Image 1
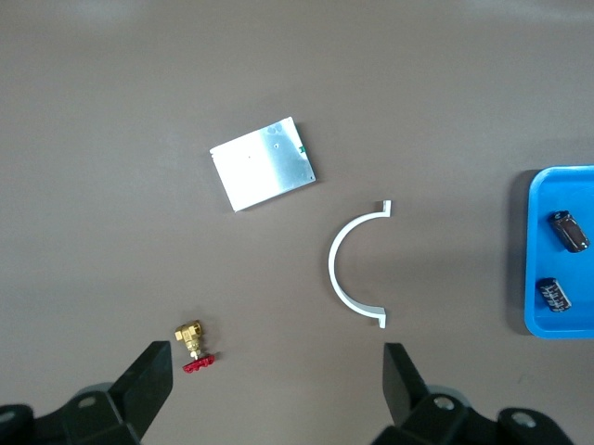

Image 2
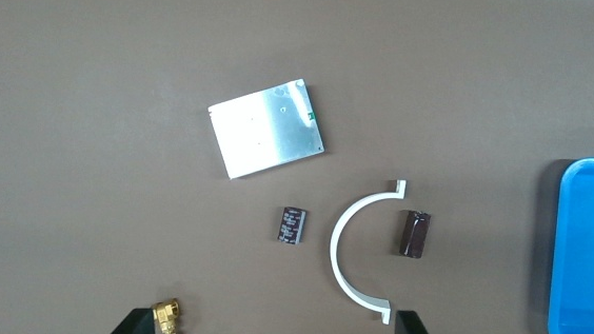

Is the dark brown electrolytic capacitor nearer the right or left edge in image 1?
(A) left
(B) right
B
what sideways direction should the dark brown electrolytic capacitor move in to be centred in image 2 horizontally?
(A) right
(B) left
B
